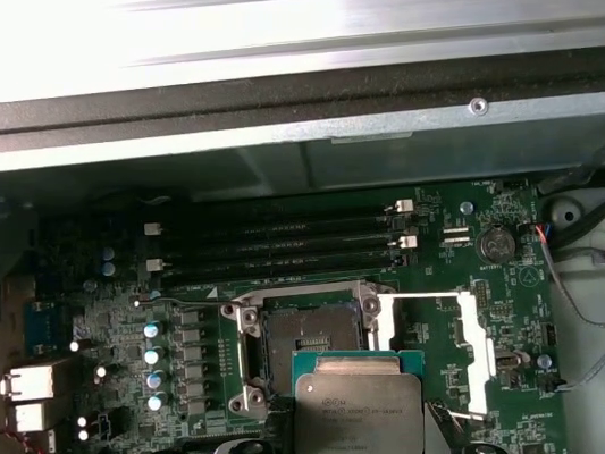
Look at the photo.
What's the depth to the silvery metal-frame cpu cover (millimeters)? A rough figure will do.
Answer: About 208 mm.
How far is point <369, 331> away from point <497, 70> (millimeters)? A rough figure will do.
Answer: About 173 mm.
